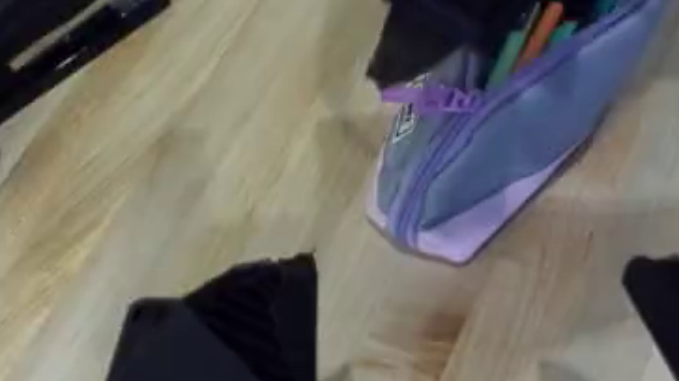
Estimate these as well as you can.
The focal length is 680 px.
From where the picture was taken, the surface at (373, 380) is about 36.6 centimetres away.
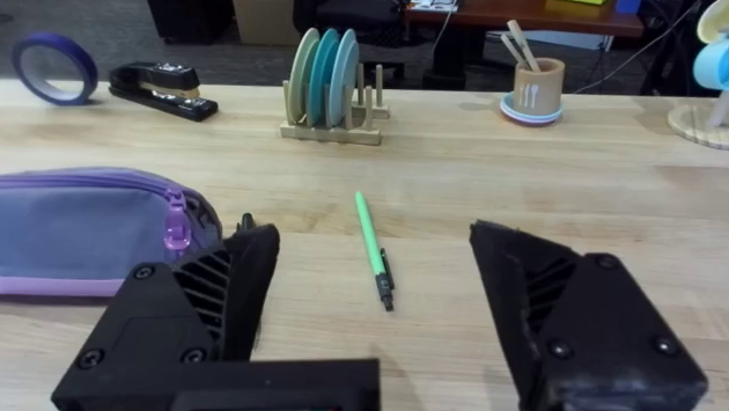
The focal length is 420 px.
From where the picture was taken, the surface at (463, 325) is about 32.7 centimetres away.
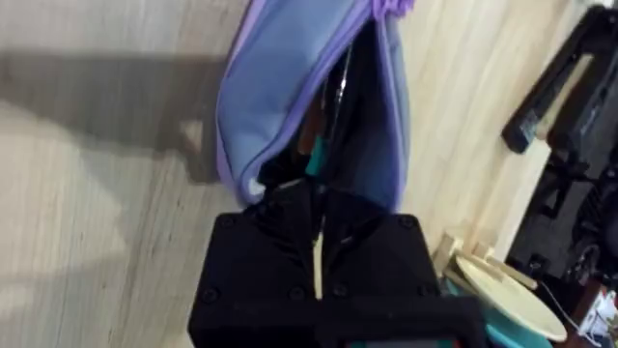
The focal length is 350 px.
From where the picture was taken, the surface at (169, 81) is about 21.3 centimetres away.
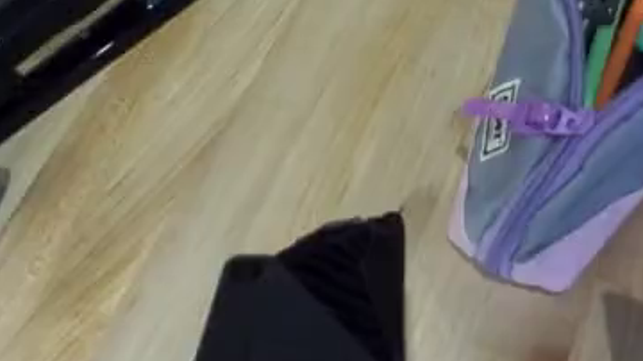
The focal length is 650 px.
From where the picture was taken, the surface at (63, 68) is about 42.6 centimetres away.
